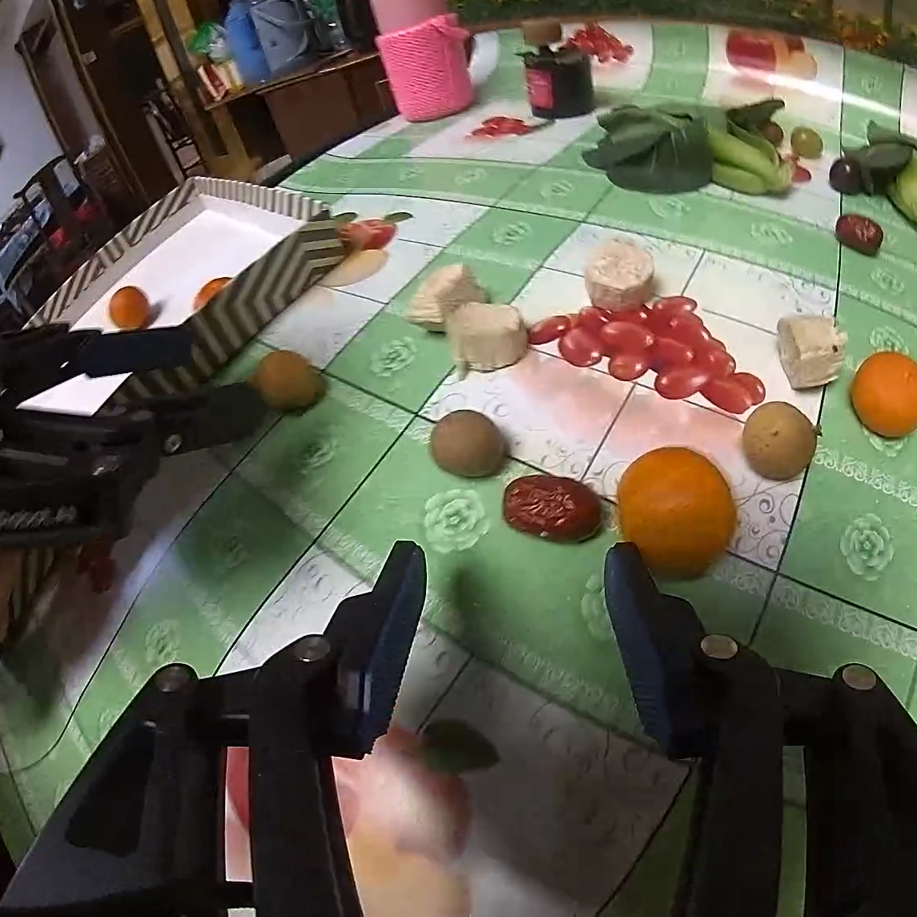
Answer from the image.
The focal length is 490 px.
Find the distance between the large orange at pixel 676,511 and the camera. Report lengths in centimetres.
About 11.4cm
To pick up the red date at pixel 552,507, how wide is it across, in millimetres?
About 18mm
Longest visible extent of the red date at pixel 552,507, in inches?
About 1.1in
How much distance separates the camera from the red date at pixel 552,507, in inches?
About 5.3in
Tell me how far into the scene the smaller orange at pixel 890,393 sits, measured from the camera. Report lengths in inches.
About 5.1in
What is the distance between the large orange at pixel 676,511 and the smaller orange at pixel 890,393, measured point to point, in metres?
About 0.094m
